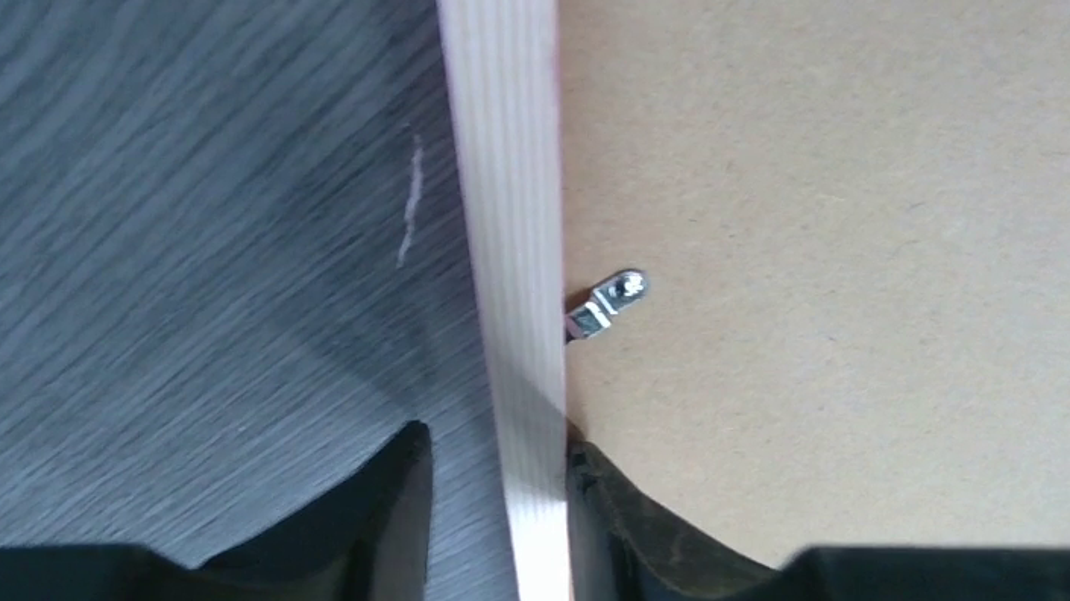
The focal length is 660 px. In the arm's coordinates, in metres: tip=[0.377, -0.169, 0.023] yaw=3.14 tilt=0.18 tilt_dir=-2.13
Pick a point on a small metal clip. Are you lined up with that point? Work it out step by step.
Small metal clip: pixel (624, 289)
Where the gripper would land: (500, 446)
Error right in the image: about 0.025 m
Error up in the image: about 0.039 m
Image right, in the arm's axes = (cos(yaw), sin(yaw)) = (cos(3.14), sin(3.14)) = (-1.000, 0.002)
Image up, in the arm's axes = (-sin(yaw), cos(yaw)) = (-0.002, -1.000)
Move = error right * image right + error up * image up = 0.025 * (-1.000, 0.002) + 0.039 * (-0.002, -1.000) = (-0.025, -0.039) m
New position = tip + move = (0.377, -0.169) + (-0.025, -0.039) = (0.352, -0.208) m
Distance to move = sqrt((-0.025)^2 + (-0.039)^2) = 0.046 m
Lined up (within 0.02 m)? 0.046 >= 0.02, so no
